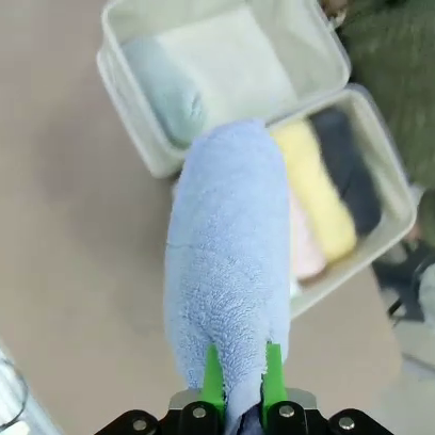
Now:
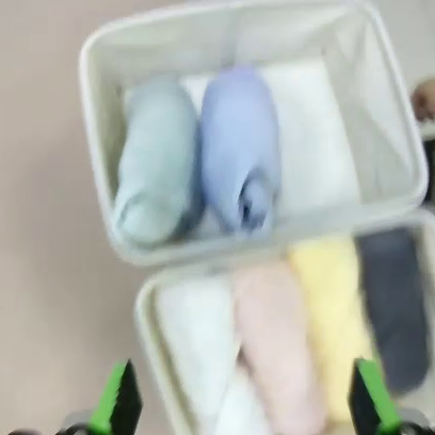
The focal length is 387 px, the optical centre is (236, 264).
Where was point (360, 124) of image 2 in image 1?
[289, 48]
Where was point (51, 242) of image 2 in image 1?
[72, 190]
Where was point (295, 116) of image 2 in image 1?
[238, 53]
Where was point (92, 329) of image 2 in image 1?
[125, 251]
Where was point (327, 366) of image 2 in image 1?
[316, 216]
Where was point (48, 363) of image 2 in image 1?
[93, 295]
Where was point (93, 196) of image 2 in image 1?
[99, 143]
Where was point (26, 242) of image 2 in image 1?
[48, 197]
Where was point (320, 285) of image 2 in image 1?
[296, 158]
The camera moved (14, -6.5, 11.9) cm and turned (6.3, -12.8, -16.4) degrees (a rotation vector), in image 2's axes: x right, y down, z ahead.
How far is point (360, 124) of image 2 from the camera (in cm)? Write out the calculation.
Match in image 1: (289, 48)
Lens distortion: too large to triangulate
Depth ≈ 39.4 cm
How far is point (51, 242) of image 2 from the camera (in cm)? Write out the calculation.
Match in image 1: (72, 190)
Lens distortion: too large to triangulate
Depth ≈ 42.9 cm
